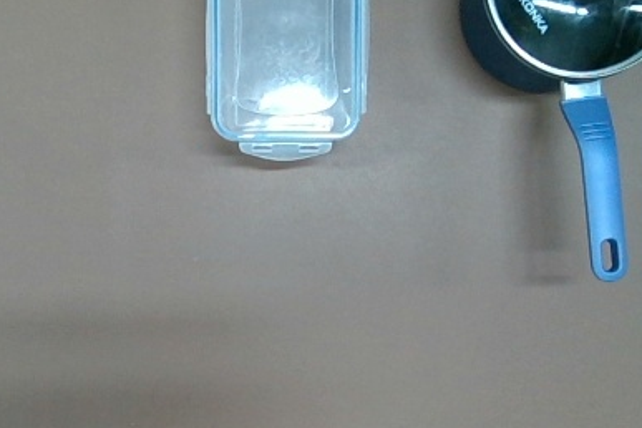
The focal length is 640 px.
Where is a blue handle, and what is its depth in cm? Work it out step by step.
Location: (589, 120)
Edges: (584, 96), (618, 279)
Apparent size = √((618 − 584)² + (279 − 96)²) = 186 px
True size ≈ 16.1 cm
Depth = focal length × true size / apparent size = 640 × 16.1 / 186 = 55.4 cm
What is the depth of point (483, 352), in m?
0.65
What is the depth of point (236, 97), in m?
0.58
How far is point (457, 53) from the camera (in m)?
0.62
